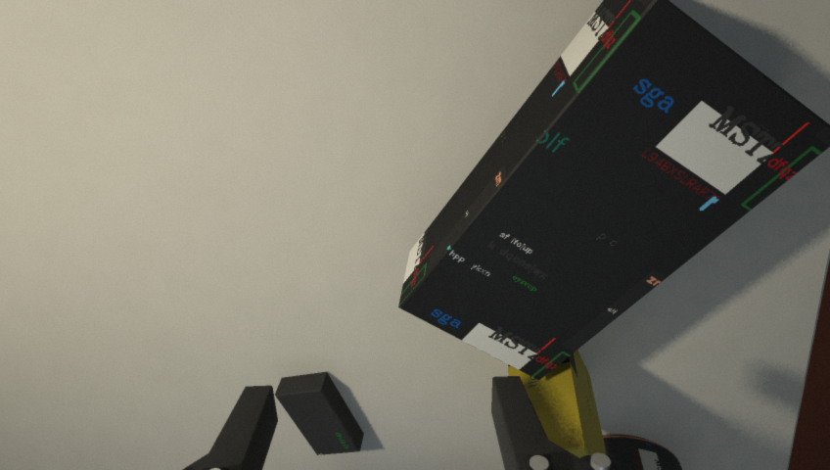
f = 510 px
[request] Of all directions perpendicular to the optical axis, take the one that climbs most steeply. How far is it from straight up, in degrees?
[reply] 55°
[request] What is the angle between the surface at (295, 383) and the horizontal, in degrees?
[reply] 90°
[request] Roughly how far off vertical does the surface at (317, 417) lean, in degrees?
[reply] 90°
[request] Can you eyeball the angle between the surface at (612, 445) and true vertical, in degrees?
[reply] 0°
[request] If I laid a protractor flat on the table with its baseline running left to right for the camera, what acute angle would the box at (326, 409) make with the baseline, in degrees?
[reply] 72°
